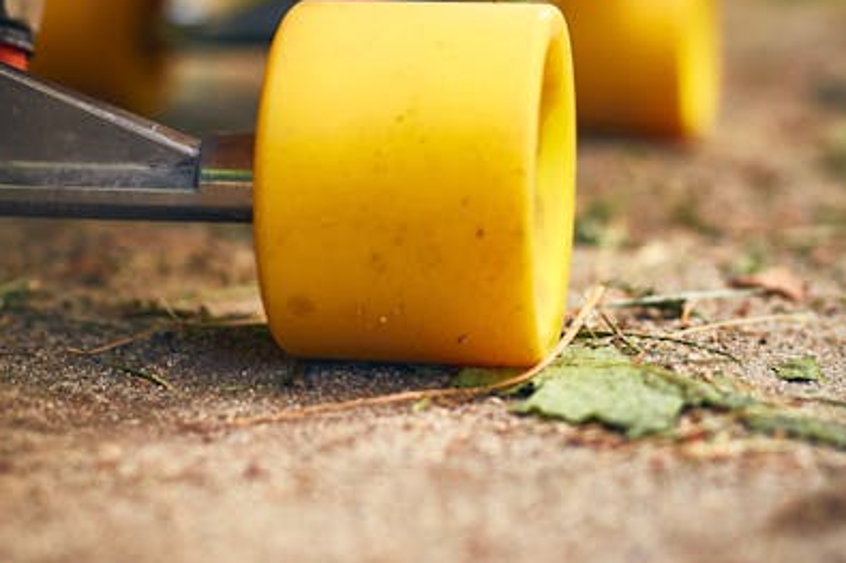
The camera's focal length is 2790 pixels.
The yellow wheel at (416, 183) is roughly 59 mm across.
The distance from the green leaf at (662, 399) to the yellow wheel at (416, 183) is 61 mm.
